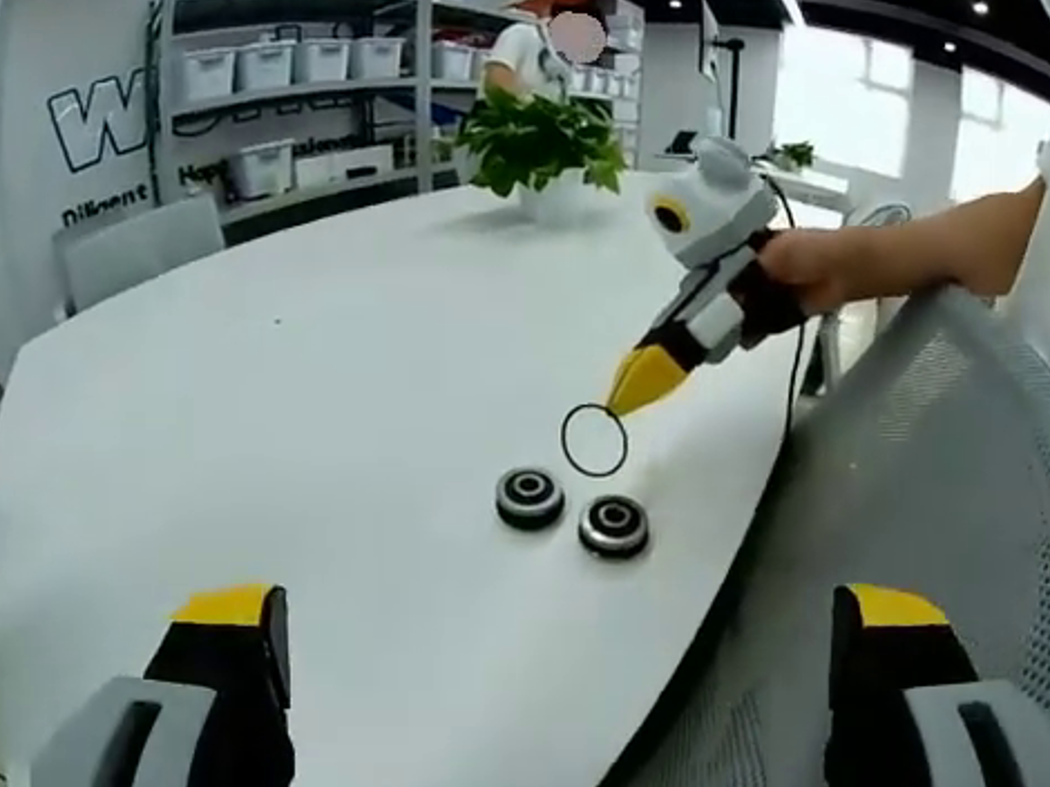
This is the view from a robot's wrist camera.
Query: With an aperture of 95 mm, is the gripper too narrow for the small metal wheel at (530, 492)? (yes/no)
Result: no
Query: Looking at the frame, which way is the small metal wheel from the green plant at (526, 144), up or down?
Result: down
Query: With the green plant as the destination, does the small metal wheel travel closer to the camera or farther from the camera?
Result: farther
